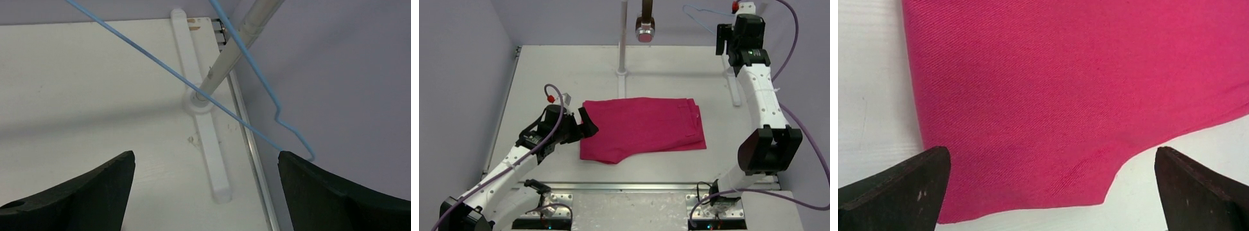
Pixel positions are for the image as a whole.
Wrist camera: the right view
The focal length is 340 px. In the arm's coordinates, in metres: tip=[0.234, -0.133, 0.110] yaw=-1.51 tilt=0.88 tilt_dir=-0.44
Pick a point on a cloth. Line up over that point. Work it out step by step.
Cloth: pixel (1106, 49)
Spot straight below the gripper: (987, 123)
Error right in the picture ≈ 0.100 m
Error up in the picture ≈ 0.050 m
Picture right, in the arm's axes = (cos(yaw), sin(yaw)) = (cos(-1.51), sin(-1.51)) = (0.061, -0.998)
Picture up, in the arm's axes = (-sin(yaw), cos(yaw)) = (0.998, 0.061)
Move = error right × picture right + error up × picture up = 0.100 × (0.061, -0.998) + 0.050 × (0.998, 0.061) = (0.056, -0.097) m
New position = tip + move = (0.234, -0.133) + (0.056, -0.097) = (0.290, -0.230) m
Distance to move = √(0.056² + (-0.097)²) = 0.112 m
Lined up before moving (within 0.02 m)? 0.112 ≥ 0.02, so no
